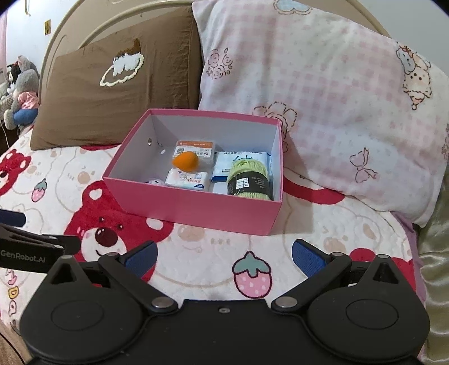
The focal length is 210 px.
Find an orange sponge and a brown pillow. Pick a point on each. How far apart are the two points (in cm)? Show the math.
Orange sponge: pixel (187, 161), depth: about 39.5 cm
Brown pillow: pixel (80, 112), depth: about 44.9 cm
Gap in the image plane: about 36.9 cm
Depth gap = 44.9 - 39.5 = 5.4 cm
Distance = sqrt(gap in the image plane^2 + depth gap^2) = sqrt(36.9^2 + 5.4^2) = 37.3 cm
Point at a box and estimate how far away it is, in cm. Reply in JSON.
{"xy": [142, 159], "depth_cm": 42.6}
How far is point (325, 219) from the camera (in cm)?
36.7
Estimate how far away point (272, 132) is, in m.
0.410
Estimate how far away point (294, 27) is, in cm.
28.4
